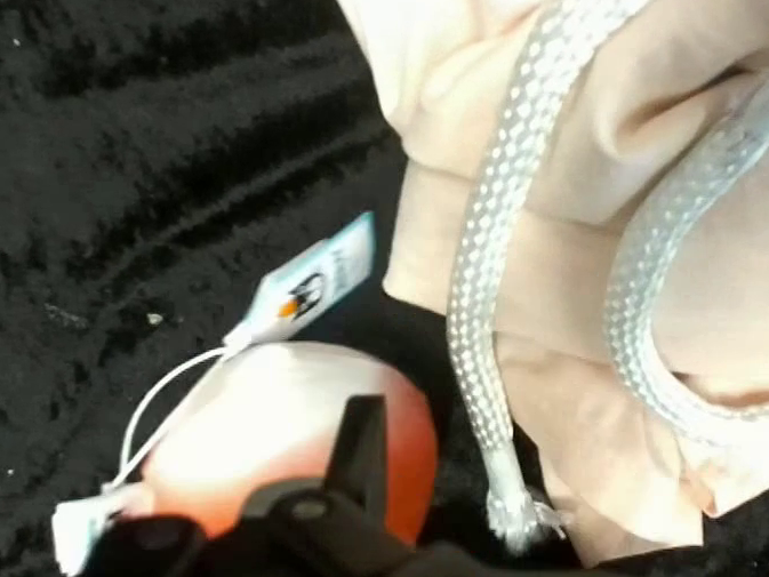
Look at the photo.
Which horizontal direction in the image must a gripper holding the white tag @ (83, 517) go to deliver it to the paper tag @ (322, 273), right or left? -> Right
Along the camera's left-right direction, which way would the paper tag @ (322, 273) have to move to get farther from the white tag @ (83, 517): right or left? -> Right
